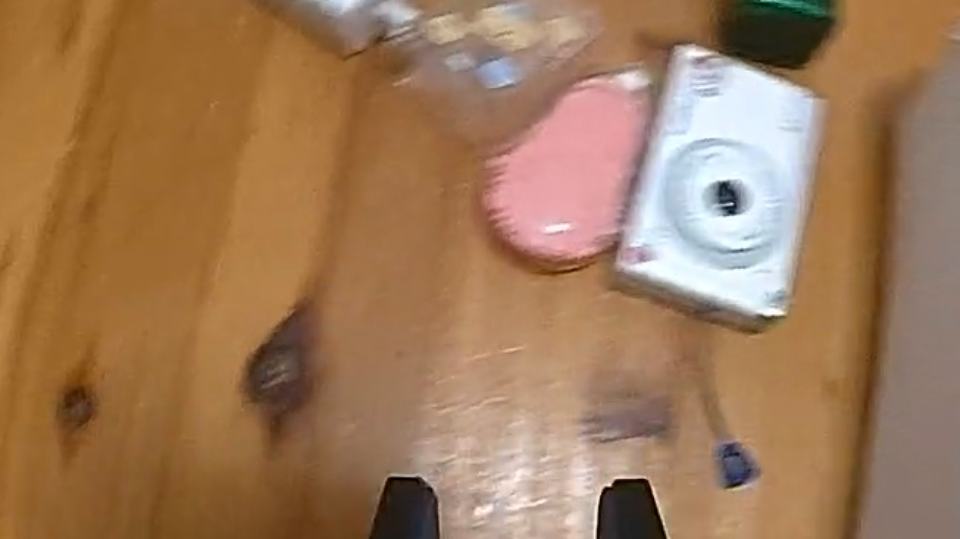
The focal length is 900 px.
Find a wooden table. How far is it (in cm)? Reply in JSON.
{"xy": [155, 118], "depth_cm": 30.1}
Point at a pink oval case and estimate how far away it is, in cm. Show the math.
Location: (565, 174)
Edge pixels: (506, 147), (630, 181)
Size in pixels = sqrt((630 - 506)^2 + (181 - 147)^2) = 129 px
True size: about 4.2 cm
Depth = focal length * true size / size in pixels = 900 * 4.2 / 129 = 29.3 cm
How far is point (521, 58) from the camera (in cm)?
29.0
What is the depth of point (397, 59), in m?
0.317
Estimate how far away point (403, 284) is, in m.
0.295
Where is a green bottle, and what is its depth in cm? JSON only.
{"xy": [778, 3], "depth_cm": 30.0}
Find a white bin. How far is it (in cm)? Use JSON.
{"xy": [926, 326], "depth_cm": 26.6}
